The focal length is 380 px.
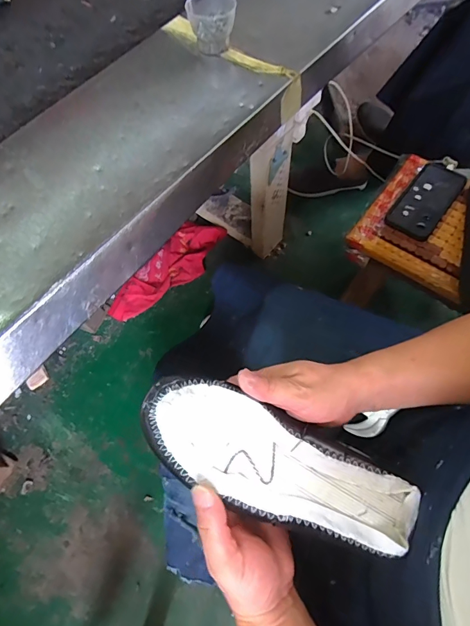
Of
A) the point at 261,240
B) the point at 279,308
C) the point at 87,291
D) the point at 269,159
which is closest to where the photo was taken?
the point at 87,291

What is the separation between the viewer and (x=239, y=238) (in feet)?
3.918

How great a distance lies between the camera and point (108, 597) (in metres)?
0.863

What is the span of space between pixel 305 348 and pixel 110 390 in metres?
0.709

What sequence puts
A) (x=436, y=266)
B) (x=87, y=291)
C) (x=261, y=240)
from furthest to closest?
(x=261, y=240)
(x=436, y=266)
(x=87, y=291)

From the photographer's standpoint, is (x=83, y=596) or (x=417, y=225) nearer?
(x=417, y=225)

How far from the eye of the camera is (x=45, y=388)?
3.528ft

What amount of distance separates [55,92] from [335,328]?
544 mm

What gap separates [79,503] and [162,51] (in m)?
0.984

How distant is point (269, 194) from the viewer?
3.131 feet

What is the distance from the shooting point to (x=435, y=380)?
0.342 m

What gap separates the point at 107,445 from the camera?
1.005 metres

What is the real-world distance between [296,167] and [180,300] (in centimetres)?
58.0

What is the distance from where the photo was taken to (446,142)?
2.922 ft

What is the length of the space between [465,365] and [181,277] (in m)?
0.951

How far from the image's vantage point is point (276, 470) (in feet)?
1.018

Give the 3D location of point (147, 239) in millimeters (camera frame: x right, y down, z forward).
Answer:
(-98, -82, 428)

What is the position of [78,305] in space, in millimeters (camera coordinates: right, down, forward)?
(-166, -7, 402)

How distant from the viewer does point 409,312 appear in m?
1.096

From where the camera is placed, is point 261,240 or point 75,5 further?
point 261,240

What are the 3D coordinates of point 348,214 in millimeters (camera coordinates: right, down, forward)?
(390, -336, 1316)

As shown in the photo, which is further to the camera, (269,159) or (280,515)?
(269,159)

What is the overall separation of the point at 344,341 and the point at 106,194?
350 mm
